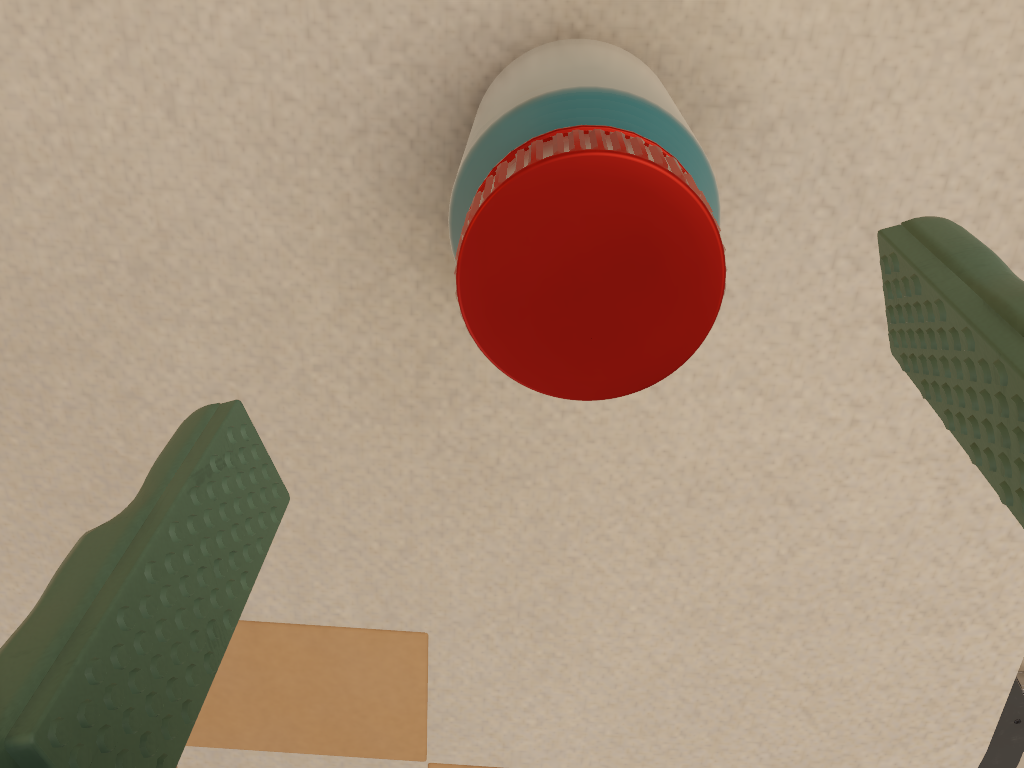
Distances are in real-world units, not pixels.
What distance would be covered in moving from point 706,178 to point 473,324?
69 millimetres

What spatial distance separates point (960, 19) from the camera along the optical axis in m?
0.276

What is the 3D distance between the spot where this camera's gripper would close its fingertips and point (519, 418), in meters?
0.206

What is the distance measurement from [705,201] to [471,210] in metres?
0.051

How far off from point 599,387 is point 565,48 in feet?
0.388

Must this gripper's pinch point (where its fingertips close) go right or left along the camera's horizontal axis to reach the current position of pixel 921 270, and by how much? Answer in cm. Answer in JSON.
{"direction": "right", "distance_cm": 4.7}

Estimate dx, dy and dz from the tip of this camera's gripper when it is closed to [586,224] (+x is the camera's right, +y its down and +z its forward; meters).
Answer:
(0.008, -0.033, 0.041)

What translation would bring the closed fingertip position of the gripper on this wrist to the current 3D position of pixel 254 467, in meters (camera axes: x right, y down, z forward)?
(-0.051, 0.015, 0.003)

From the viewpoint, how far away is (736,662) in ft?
1.350

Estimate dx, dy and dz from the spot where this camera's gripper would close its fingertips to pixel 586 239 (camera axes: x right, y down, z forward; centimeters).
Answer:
(0.9, -3.0, 4.3)

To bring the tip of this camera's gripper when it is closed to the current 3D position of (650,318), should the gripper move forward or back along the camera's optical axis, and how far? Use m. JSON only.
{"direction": "forward", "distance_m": 0.051}

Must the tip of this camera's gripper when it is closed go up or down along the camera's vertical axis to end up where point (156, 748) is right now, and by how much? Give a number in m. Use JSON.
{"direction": "down", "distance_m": 0.045}

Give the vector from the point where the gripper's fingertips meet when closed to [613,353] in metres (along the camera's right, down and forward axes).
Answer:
(0.016, -0.006, 0.056)

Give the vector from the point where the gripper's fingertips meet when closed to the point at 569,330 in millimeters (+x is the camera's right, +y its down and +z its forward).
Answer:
(6, -11, 53)

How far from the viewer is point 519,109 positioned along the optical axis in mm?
212

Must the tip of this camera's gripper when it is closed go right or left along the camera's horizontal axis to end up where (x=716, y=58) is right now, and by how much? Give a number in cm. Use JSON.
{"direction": "right", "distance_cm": 5.8}

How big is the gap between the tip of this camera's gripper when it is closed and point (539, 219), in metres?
0.053

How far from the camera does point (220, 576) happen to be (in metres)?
0.130

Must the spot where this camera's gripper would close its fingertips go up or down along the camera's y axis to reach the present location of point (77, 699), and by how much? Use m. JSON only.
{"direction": "down", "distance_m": 0.036}

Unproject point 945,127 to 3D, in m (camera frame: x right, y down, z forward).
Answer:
(0.143, -0.085, 0.292)
